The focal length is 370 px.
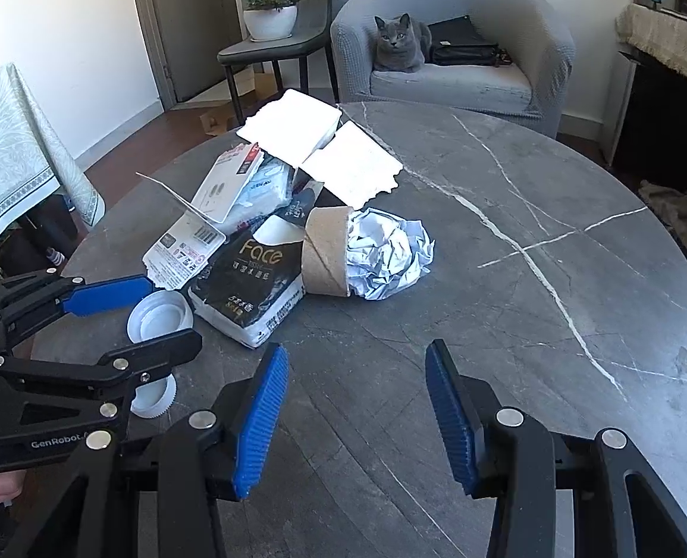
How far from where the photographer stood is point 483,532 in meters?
0.109

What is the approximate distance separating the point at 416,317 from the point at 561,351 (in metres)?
0.078

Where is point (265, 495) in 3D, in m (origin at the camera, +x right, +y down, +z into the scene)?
(-0.033, 0.090, 0.130)

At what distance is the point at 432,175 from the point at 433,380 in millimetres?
202

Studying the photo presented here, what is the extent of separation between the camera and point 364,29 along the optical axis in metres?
0.860

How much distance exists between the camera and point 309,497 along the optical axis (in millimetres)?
128

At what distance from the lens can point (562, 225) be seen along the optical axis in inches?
8.60

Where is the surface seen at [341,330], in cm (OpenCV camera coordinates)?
(-0.1, 2.6, 18.3)

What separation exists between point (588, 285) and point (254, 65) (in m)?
2.003

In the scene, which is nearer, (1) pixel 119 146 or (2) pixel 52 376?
(2) pixel 52 376

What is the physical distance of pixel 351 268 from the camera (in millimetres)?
174

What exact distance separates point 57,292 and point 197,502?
171 mm

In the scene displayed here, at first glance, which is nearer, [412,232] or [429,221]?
[412,232]

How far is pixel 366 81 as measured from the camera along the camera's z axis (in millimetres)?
963

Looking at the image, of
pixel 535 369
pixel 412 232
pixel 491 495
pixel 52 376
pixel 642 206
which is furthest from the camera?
pixel 642 206

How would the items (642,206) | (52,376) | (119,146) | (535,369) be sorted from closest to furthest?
(52,376) < (535,369) < (642,206) < (119,146)

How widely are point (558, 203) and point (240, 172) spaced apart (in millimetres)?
226

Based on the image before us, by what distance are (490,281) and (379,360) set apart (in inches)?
3.12

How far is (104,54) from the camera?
1.505 m

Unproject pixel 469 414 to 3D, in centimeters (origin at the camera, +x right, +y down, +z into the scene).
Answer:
(3.0, 3.3, 8.1)

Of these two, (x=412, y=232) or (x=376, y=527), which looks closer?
(x=376, y=527)

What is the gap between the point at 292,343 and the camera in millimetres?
181

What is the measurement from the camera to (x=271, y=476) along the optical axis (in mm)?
135
